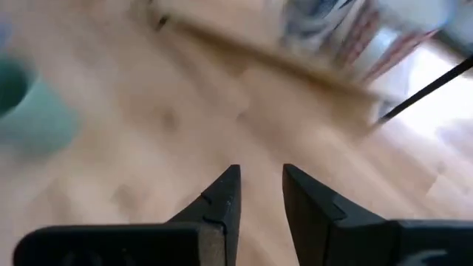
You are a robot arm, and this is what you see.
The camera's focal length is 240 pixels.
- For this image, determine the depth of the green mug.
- 25.1 cm
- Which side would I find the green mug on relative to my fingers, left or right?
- left
